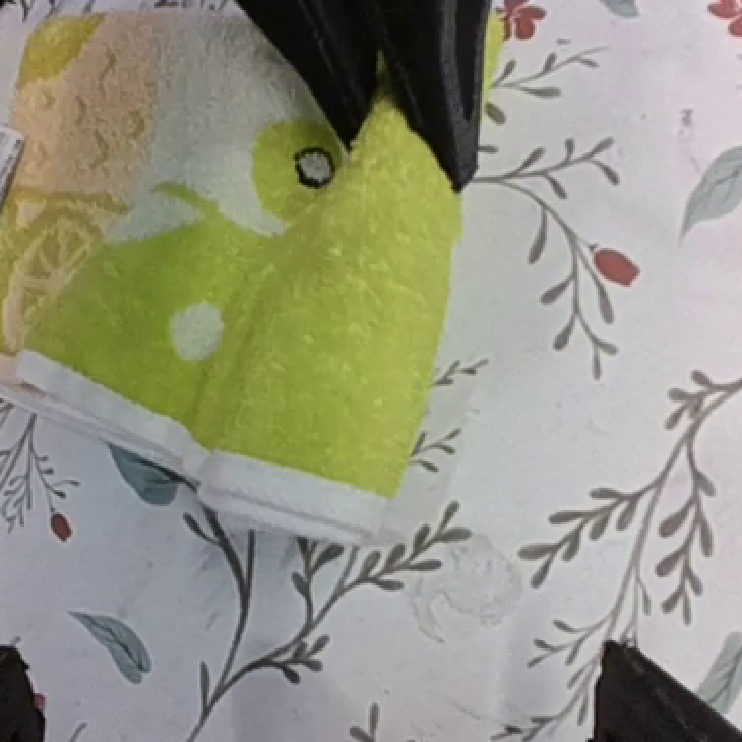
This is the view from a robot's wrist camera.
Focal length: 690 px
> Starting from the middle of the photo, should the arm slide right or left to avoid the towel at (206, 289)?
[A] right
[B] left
A
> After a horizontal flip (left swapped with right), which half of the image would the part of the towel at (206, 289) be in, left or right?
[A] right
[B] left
A
